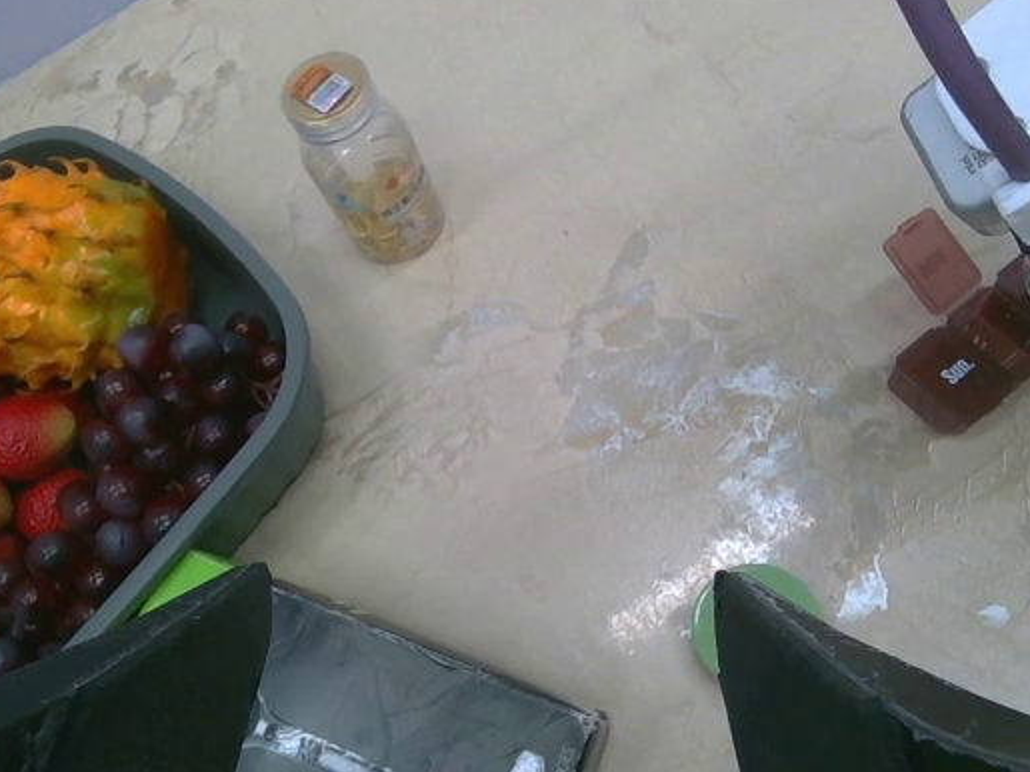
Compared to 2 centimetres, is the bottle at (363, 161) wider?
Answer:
Yes.
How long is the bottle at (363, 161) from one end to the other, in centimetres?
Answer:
Approx. 10.1 centimetres.
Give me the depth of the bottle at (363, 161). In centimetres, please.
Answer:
Approx. 34.1 centimetres.
